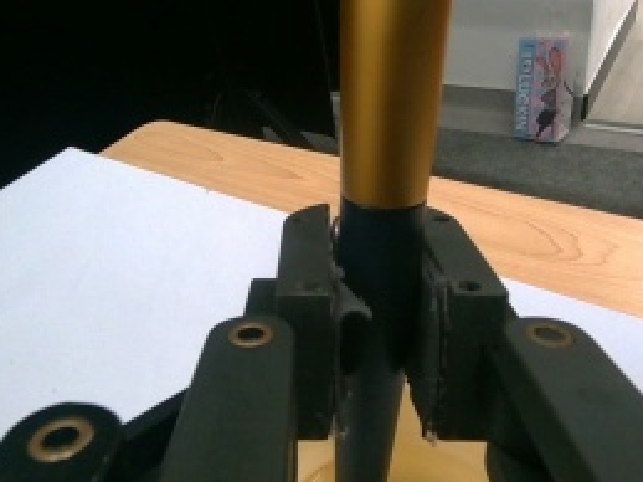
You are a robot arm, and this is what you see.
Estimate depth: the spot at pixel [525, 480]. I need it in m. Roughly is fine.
Somewhere near 0.07 meters.
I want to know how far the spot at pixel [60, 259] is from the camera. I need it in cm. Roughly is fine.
Roughly 38 centimeters.
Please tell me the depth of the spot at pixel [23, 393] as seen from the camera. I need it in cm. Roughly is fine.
Its depth is about 29 centimeters.
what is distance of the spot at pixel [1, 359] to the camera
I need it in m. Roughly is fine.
Somewhere near 0.32 meters.
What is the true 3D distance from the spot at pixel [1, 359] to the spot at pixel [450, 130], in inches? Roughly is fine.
Just about 58 inches.
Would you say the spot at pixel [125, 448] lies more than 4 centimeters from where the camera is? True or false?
True
